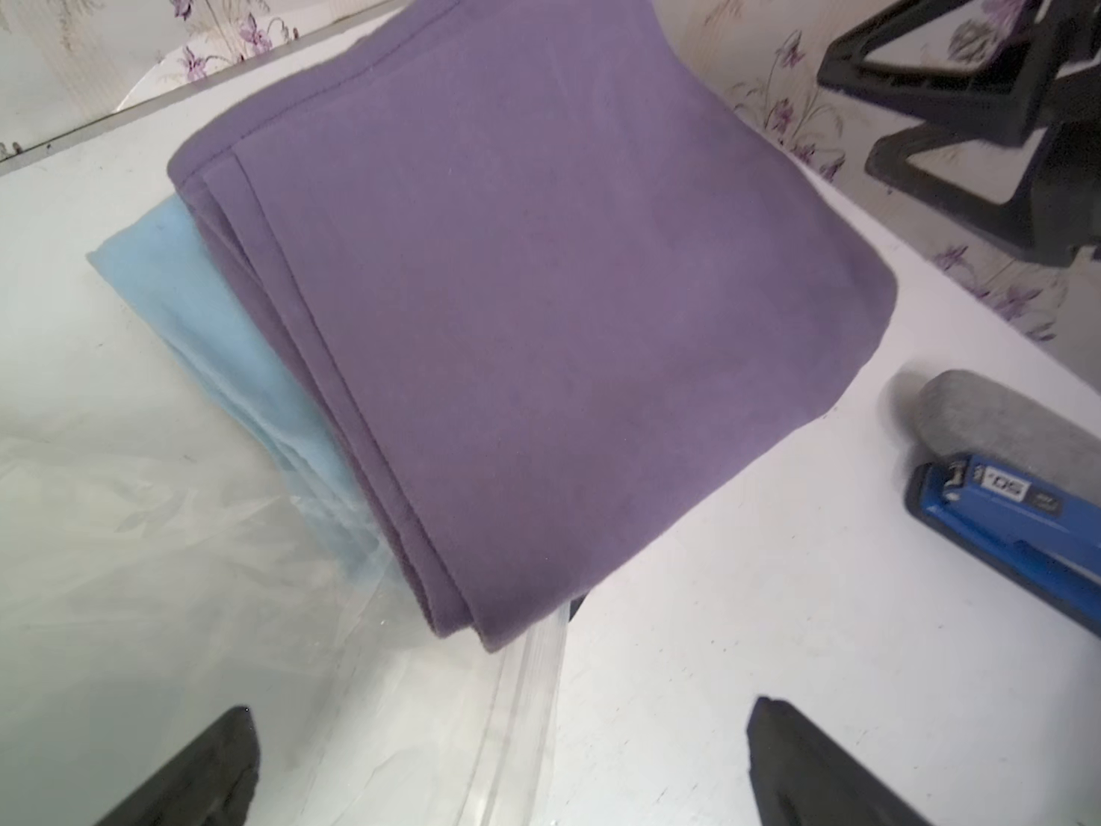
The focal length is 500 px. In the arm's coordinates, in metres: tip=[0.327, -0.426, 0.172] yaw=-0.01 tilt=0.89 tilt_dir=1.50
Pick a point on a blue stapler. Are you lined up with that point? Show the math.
Blue stapler: at (1046, 535)
Going straight down, the gripper lands at: (486, 701)
Offset right in the picture ≈ 0.293 m
Offset up in the picture ≈ 0.073 m
Picture right, in the arm's axes = (cos(yaw), sin(yaw)) = (cos(-0.01), sin(-0.01)) = (1.000, -0.010)
Picture up, in the arm's axes = (-sin(yaw), cos(yaw)) = (0.010, 1.000)
Move = offset right · picture right + offset up · picture up = 0.293 · (1.000, -0.010) + 0.073 · (0.010, 1.000) = (0.294, 0.070) m
New position = tip + move = (0.327, -0.426) + (0.294, 0.070) = (0.621, -0.356) m
Length of the move = √(0.294² + 0.070²) = 0.302 m
Lined up (within 0.02 m)? 0.302 ≥ 0.02, so no
